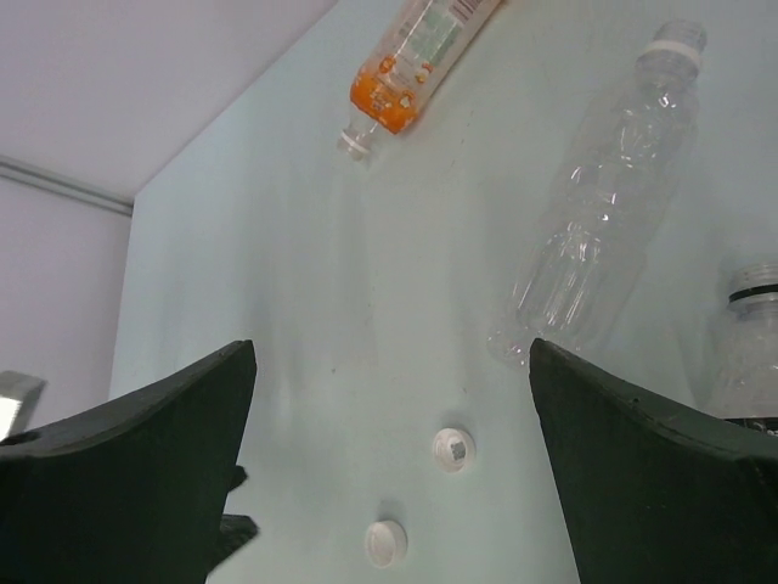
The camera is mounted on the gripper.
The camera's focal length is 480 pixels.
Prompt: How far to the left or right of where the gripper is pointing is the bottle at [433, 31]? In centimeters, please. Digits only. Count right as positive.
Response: 3.3

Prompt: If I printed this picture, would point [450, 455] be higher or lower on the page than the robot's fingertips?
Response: lower

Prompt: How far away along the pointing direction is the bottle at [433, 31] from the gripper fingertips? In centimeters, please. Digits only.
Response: 32.4

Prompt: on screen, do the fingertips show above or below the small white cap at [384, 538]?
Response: above

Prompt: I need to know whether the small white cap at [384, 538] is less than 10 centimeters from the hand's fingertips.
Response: no

